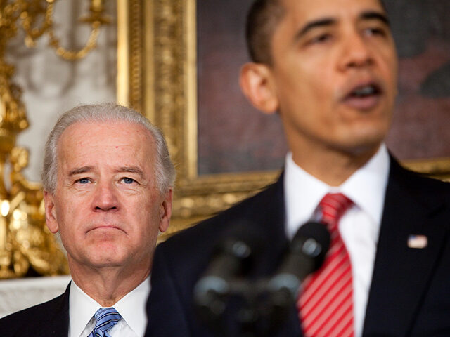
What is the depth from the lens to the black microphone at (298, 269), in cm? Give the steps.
Edges: (323, 222), (276, 306)
Real span parallel to the image plane ≈ 11.8 cm
Span in the image = √((323 - 276)² + (306 - 222)²) = 96 px
Focal length ≈ 3010 px
Depth = focal length × real span / span in the image = 3010 × 11.8 / 96 = 370.0 cm
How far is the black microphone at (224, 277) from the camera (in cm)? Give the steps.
Edges: (252, 228), (204, 316)
Real span parallel to the image plane ≈ 12.3 cm
Span in the image = √((252 - 204)² + (316 - 228)²) = 100 px
Depth = focal length × real span / span in the image = 3010 × 12.3 / 100 = 370.2 cm
